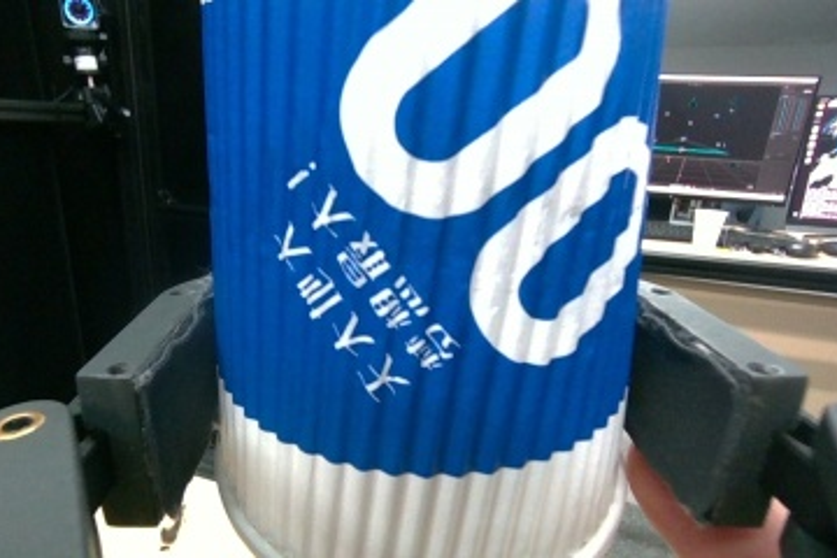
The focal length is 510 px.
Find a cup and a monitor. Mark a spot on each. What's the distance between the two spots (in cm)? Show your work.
Cup: pixel (428, 124), depth ≈ 5.3 cm
Monitor: pixel (828, 182), depth ≈ 140.9 cm
Offset in the image plane ≈ 131.2 cm
Depth offset = 140.9 - 5.3 = 135.6 cm
Total distance = sqrt(offset in the image plane^2 + depth offset^2) = sqrt(131.2^2 + 135.6^2) = 188.7 cm
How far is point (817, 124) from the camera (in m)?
1.39
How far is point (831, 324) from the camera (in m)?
1.19
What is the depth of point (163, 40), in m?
1.21
